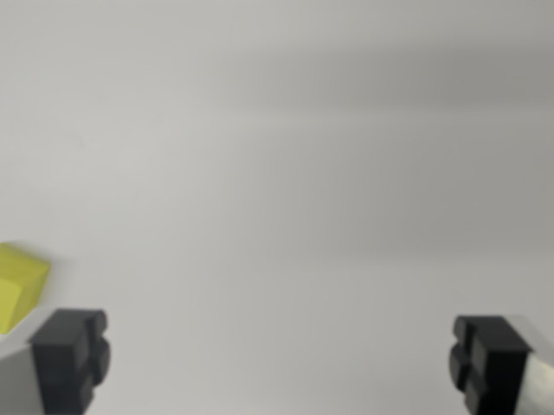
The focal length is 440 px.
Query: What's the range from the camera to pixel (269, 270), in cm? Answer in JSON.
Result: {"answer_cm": 44.0}
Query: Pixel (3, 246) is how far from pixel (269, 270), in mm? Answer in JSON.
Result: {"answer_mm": 262}
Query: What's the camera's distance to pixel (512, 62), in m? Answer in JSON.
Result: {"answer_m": 0.396}
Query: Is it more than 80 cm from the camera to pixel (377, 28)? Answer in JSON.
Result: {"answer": false}
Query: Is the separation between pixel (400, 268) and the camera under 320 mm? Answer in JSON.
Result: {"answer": false}
